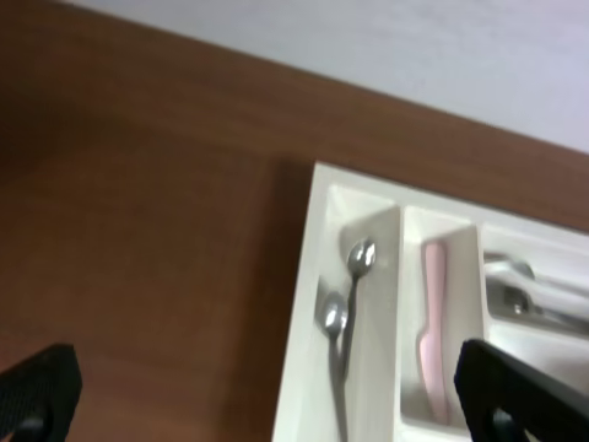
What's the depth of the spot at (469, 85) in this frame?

Around 514 mm

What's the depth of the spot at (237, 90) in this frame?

Around 489 mm

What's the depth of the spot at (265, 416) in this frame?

Around 334 mm

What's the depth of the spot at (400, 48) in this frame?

Around 484 mm

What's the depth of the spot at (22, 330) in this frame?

Around 317 mm

